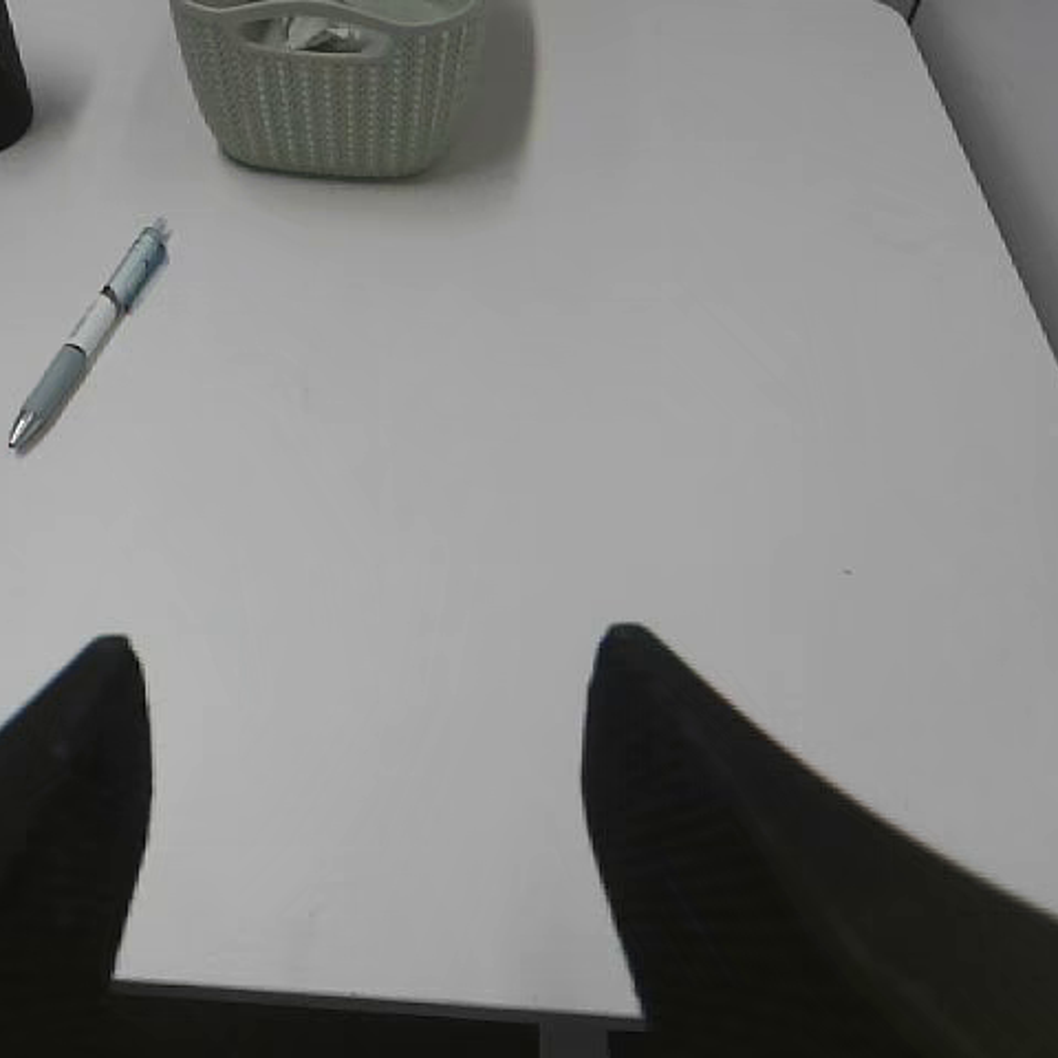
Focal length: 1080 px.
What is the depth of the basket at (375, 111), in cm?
51.4
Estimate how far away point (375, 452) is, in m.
0.43
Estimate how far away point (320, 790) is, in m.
0.35
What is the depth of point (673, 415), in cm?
44.7
